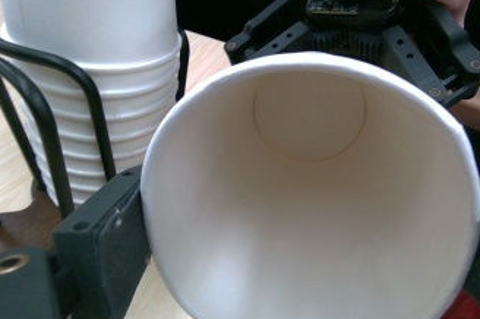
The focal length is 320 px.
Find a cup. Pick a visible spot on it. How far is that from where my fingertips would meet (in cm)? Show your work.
Where the fingertips would meet: at (288, 176), depth ≈ 11.2 cm
Cup: at (291, 256), depth ≈ 10.3 cm
Forward = object depth − fingertip depth = 10.3 − 11.2 = -0.9 cm
Right of the fingertips ≈ 0.0 cm
Down from the fingertips ≈ 2.6 cm
Straight-line distance = √(forward² + right² + down²) = √((-0.9)² + 0.0² + 2.6²) = 2.8 cm
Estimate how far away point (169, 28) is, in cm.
16.8
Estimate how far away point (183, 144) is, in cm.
8.0
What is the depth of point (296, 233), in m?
0.109
